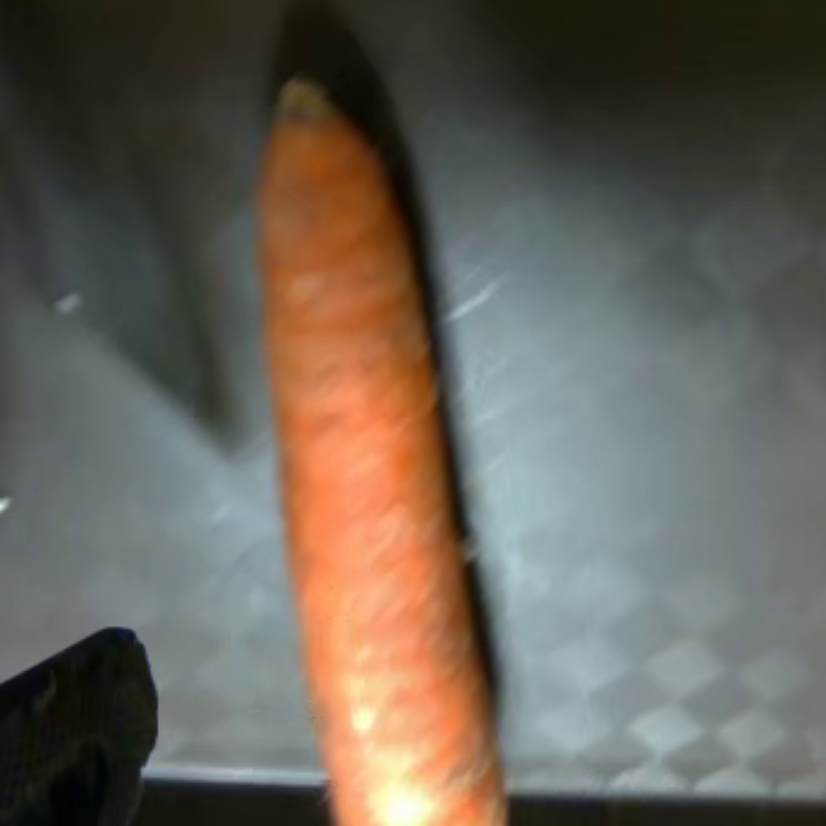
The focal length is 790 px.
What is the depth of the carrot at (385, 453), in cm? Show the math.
Real size ≈ 2.0 cm
Opposite edges: (282, 470), (443, 444)
Size in the image = √((443 − 282)² + (470 − 444)²) = 163 px
Distance = focal length × real size ÷ size in the image = 790 × 2.0 ÷ 163 = 9.7 cm
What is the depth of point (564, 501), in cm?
12.2
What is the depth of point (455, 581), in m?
0.106
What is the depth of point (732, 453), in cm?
11.8
